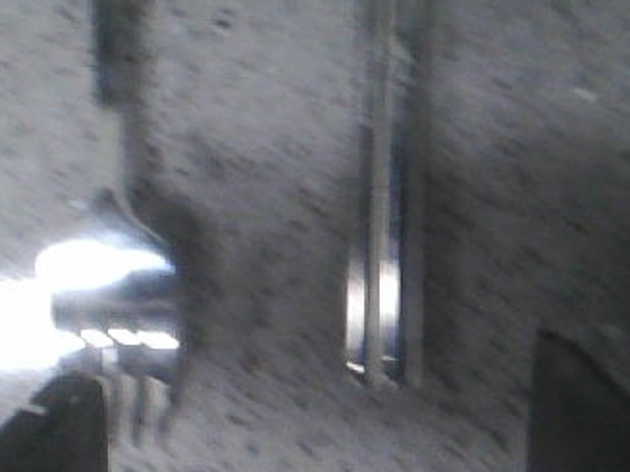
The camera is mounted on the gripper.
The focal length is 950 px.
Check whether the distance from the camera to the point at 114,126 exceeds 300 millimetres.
No
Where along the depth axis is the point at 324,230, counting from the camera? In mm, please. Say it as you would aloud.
One hundred ninety-four millimetres
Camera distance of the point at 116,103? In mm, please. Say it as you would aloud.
One hundred ninety millimetres
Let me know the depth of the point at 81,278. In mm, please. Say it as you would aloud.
One hundred ninety-two millimetres
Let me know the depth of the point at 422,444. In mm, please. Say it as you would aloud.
One hundred ninety-nine millimetres
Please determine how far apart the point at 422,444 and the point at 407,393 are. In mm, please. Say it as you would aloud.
Eleven millimetres
